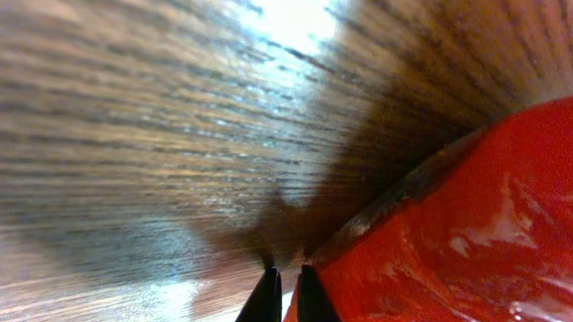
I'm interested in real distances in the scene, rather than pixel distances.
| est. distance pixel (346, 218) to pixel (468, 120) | 3.7 centimetres. |
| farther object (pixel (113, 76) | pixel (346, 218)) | Pixel (346, 218). |
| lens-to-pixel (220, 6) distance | 2.6 centimetres. |
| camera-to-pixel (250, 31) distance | 2.9 centimetres. |
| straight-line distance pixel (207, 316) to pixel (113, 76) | 10.2 centimetres. |
